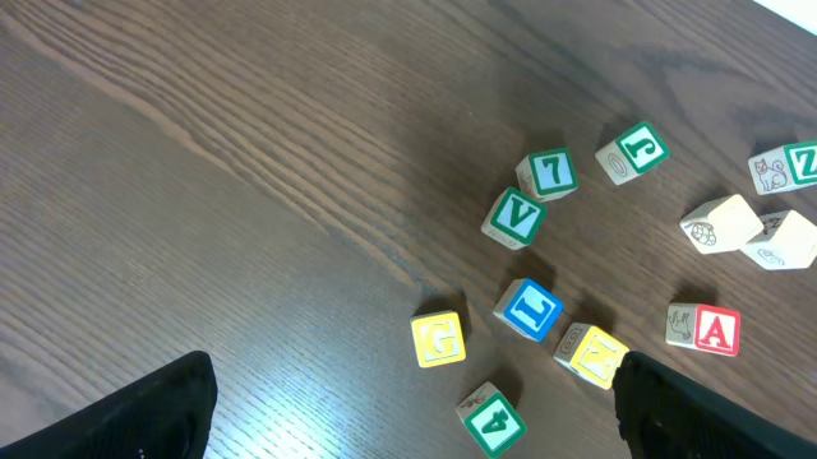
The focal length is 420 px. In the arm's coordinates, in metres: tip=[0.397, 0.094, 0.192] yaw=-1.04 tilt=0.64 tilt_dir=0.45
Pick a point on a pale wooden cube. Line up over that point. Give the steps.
Pale wooden cube: pixel (721, 225)
Where the gripper would land: (392, 327)
Offset right in the image ≈ 0.223 m
Offset up in the image ≈ 0.071 m
Image right, in the arm's axes = (cos(yaw), sin(yaw)) = (cos(-1.04), sin(-1.04)) = (0.506, -0.862)
Image up, in the arm's axes = (-sin(yaw), cos(yaw)) = (0.862, 0.506)
Move = offset right × image right + offset up × image up = 0.223 × (0.506, -0.862) + 0.071 × (0.862, 0.506) = (0.174, -0.156) m
New position = tip + move = (0.397, 0.094) + (0.174, -0.156) = (0.571, -0.062) m
Length of the move = √(0.174² + (-0.156)²) = 0.234 m
Lined up already (within 0.02 m)? 0.234 ≥ 0.02, so no
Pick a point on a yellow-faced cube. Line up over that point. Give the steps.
Yellow-faced cube: pixel (435, 327)
Where the gripper would land: (392, 327)
Offset right in the image ≈ 0.027 m
Offset up in the image ≈ 0.003 m
Image right, in the arm's axes = (cos(yaw), sin(yaw)) = (cos(-1.04), sin(-1.04)) = (0.506, -0.862)
Image up, in the arm's axes = (-sin(yaw), cos(yaw)) = (0.862, 0.506)
Move = offset right × image right + offset up × image up = 0.027 × (0.506, -0.862) + 0.003 × (0.862, 0.506) = (0.016, -0.022) m
New position = tip + move = (0.397, 0.094) + (0.016, -0.022) = (0.413, 0.072) m
Length of the move = √(0.016² + (-0.022)²) = 0.027 m
Lined up already (within 0.02 m)? 0.027 ≥ 0.02, so no
